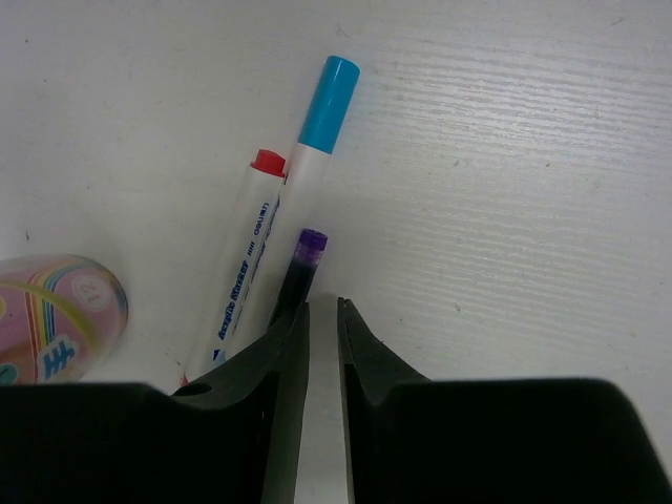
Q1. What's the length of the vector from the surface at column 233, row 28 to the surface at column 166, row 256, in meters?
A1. 0.086 m or so.

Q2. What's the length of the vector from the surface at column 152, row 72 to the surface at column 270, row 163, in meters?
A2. 0.053 m or so.

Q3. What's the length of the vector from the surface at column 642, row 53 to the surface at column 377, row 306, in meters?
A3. 0.119 m or so.

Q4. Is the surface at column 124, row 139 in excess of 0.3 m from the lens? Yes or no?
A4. No.

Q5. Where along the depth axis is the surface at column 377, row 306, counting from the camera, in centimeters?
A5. It's roughly 15.5 cm from the lens.

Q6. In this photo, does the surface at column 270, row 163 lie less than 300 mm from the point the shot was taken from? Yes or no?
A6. Yes.

